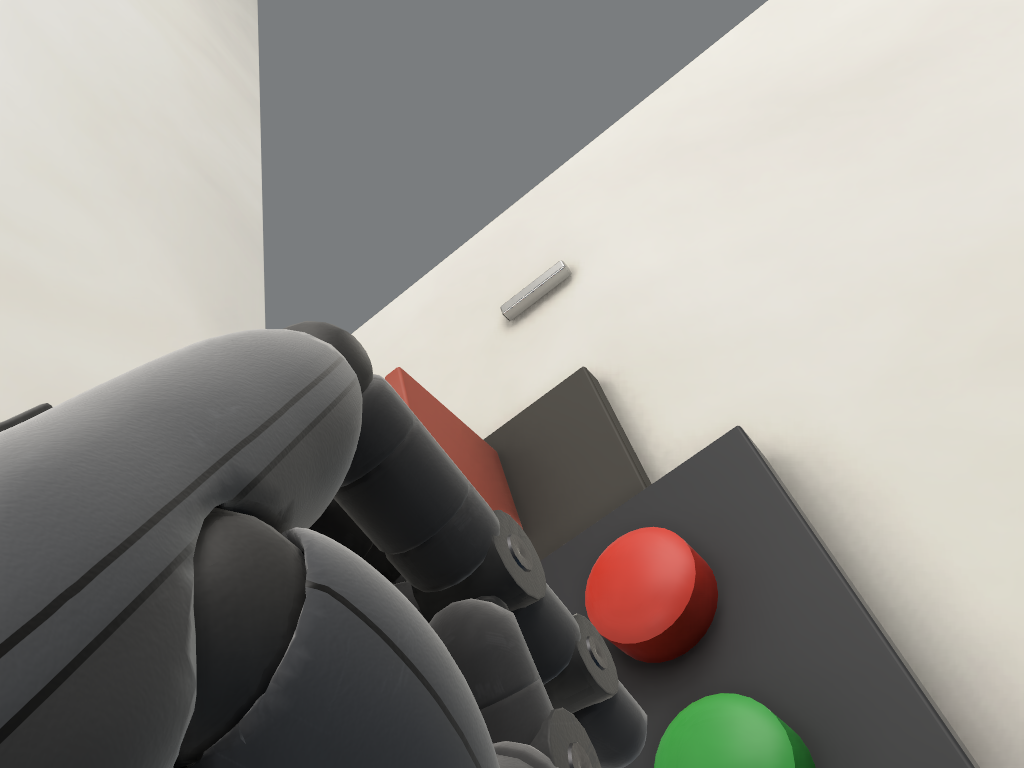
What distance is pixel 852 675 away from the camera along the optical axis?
0.342 meters

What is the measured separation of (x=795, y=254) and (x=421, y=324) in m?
0.330

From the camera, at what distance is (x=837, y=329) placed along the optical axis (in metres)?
0.487

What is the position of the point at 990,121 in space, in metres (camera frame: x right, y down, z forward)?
(0.272, -0.149, 0.508)

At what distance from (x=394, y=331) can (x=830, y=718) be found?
0.521m

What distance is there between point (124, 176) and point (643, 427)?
0.626 meters

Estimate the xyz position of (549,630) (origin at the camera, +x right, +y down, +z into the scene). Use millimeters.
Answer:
(6, 42, 153)

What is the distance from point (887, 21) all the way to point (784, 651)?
46.4 cm

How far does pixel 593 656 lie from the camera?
0.522 feet

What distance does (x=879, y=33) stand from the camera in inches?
24.19

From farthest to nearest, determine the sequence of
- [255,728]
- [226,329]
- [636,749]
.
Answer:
[226,329], [636,749], [255,728]

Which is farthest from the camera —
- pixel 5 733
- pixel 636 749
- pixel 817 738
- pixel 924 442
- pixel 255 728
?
pixel 924 442

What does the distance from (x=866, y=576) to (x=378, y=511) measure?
1.048 ft

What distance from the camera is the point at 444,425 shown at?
1.682ft

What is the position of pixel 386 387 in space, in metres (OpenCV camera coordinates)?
(-0.020, 0.001, 0.142)

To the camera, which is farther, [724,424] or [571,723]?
[724,424]

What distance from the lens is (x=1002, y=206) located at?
46.9cm

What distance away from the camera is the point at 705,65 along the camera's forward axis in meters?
0.724

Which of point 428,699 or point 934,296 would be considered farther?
point 934,296

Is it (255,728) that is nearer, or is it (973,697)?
(255,728)

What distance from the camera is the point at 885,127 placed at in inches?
21.92

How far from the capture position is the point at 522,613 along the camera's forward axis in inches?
5.94

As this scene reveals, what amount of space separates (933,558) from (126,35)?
3.749ft
